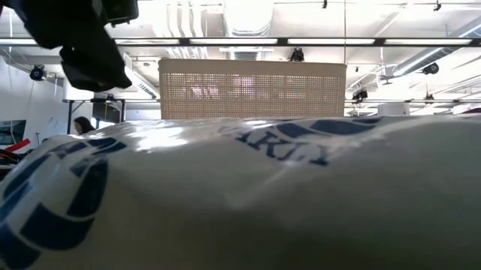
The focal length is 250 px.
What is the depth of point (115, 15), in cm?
28.5
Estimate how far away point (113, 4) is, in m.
0.273
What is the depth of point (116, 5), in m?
0.276
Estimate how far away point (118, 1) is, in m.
0.273
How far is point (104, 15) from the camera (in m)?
0.279
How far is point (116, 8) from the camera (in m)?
0.279
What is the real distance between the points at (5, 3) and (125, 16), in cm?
14.2
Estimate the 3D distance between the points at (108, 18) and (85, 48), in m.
0.100
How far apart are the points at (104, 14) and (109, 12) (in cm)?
0.6
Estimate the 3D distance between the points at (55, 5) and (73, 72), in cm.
6.7
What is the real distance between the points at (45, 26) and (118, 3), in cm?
9.4
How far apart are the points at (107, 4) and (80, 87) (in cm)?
9.9
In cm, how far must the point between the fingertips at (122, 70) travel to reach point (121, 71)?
1.7
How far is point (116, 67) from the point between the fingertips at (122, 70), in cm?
2.3
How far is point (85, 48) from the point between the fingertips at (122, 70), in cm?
3.2
